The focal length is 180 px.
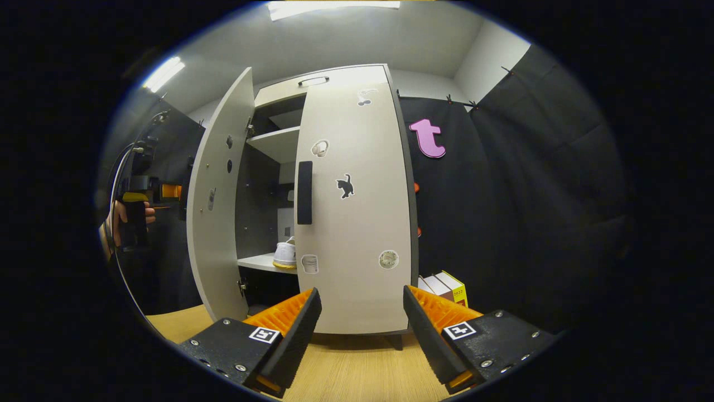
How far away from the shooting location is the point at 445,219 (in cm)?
82.3

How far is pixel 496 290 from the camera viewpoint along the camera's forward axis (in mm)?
655

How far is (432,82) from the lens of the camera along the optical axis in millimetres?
1543

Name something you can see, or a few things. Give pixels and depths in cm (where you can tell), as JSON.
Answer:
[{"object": "desk", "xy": [357, 368]}, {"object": "shoe cabinet", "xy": [279, 142], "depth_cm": 55.5}, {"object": "white shoe", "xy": [285, 254], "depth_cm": 41.6}]

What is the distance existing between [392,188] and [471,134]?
0.932 m

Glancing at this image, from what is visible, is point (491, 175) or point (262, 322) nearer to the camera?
point (262, 322)

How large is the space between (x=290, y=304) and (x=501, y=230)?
39.82 inches

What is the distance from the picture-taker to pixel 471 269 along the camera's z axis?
73.6cm

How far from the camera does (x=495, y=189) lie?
0.775 metres

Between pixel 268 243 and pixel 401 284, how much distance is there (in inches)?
21.59

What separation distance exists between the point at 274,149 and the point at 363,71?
48.0 cm

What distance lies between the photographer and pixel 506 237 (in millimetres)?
678

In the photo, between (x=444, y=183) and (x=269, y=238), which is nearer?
(x=269, y=238)

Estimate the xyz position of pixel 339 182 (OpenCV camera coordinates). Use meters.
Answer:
(-0.039, -0.057, 0.384)

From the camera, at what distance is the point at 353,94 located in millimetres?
441

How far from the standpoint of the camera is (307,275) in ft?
1.161

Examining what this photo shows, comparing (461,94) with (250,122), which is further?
(461,94)

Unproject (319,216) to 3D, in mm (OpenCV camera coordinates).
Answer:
(-81, 27, 373)
